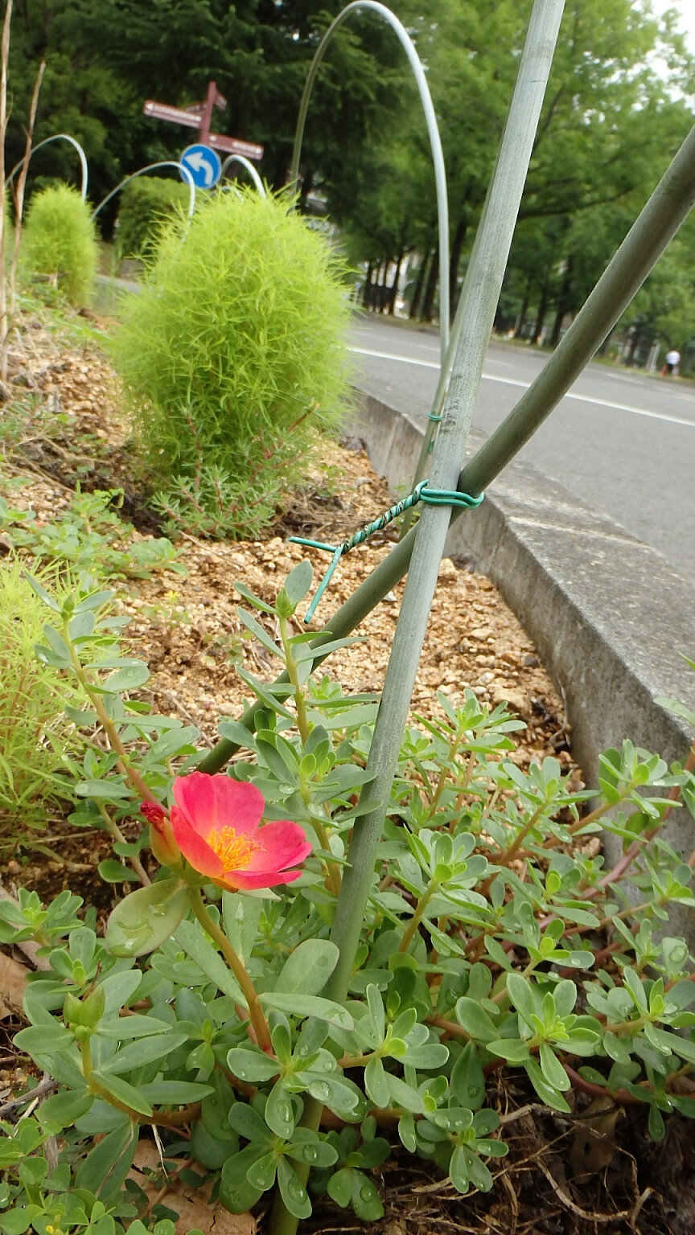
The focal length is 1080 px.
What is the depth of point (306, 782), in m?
0.329
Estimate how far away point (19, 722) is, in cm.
43.2
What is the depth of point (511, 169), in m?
0.324
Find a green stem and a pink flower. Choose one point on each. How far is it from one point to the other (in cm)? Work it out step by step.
Green stem: pixel (234, 968), depth ≈ 30.1 cm
Pink flower: pixel (234, 834), depth ≈ 29.6 cm
Difference in the image plane ≈ 3.8 cm
Depth difference = 30.1 - 29.6 = 0.5 cm
Distance = √(difference in the image plane² + depth difference²) = √(3.8² + 0.5²) = 3.8 cm
